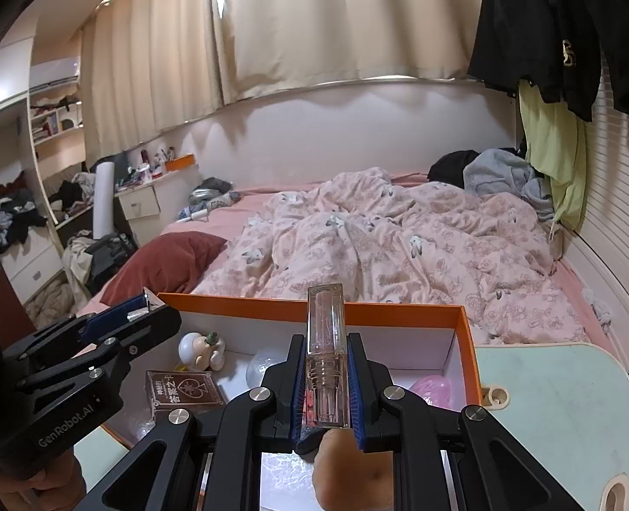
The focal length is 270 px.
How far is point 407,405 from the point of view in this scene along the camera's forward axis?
0.065 meters

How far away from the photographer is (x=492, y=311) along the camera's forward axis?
45.0cm

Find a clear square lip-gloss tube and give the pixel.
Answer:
(325, 351)

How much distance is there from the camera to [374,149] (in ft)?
4.095

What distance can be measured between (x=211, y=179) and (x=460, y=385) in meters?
1.607

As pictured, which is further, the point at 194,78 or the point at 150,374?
the point at 194,78

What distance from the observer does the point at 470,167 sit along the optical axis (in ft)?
3.089

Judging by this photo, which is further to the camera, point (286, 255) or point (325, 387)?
point (286, 255)

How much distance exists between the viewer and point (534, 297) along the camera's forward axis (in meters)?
0.404

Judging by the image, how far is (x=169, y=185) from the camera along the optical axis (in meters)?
1.358

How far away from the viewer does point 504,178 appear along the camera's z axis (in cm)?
82.5

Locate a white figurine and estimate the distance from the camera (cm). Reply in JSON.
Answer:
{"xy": [201, 349], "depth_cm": 19.3}

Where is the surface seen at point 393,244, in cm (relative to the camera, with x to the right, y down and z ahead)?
(20.5, -3.0, 67.9)

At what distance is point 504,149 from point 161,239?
1.473 metres

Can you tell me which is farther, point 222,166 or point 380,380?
point 222,166

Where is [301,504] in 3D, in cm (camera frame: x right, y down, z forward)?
(-1.0, 14.2, 10.3)

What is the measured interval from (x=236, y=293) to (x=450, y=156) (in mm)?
1072

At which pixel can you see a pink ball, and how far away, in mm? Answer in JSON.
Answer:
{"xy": [431, 388], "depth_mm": 144}

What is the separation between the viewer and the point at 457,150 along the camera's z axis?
1.105 m

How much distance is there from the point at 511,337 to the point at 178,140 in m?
1.964

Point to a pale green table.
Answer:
(555, 403)
